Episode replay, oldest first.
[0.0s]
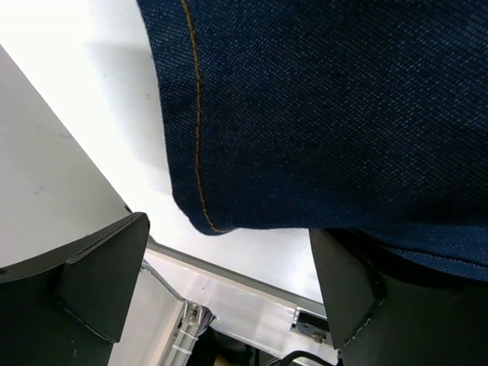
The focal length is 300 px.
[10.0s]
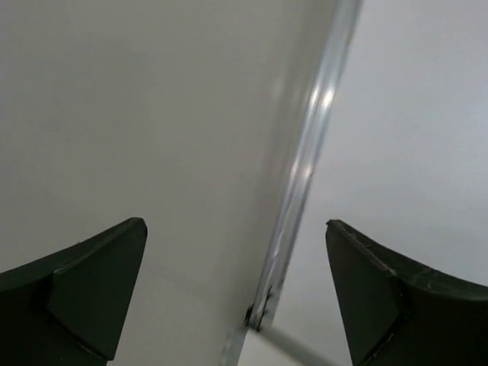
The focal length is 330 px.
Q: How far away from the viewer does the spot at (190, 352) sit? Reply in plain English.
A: About 47.2 cm.
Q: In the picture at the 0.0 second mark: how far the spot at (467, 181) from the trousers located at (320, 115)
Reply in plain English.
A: Roughly 4.0 cm.
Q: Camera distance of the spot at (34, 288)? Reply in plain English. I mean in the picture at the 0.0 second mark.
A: The depth is 7.0 cm.
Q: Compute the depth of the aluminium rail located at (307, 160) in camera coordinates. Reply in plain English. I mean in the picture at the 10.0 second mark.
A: 48.8 cm.
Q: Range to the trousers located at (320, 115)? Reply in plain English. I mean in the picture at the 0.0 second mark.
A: 8.0 cm from the camera.
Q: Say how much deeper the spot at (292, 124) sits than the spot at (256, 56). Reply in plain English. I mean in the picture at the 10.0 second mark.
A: The spot at (292, 124) is 9.1 cm farther back.
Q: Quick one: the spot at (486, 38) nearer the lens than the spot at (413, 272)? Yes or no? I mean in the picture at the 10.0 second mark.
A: no
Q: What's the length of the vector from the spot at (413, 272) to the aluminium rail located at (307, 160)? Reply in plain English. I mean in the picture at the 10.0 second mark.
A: approx 41.1 cm
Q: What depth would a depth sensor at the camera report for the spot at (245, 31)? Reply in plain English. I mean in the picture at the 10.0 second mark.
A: Maybe 38.4 cm.
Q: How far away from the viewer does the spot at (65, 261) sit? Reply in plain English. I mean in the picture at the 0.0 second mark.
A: It's 8.5 cm away.
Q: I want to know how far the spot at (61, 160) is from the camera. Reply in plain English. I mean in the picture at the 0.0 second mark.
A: Close to 25.8 cm.
